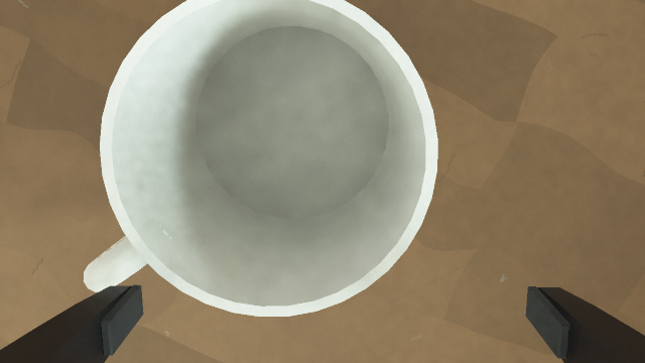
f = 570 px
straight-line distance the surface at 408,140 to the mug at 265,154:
8.1 cm.
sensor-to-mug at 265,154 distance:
23.9 cm.
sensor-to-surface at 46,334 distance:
12.1 cm.
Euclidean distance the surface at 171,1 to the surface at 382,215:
12.7 cm.
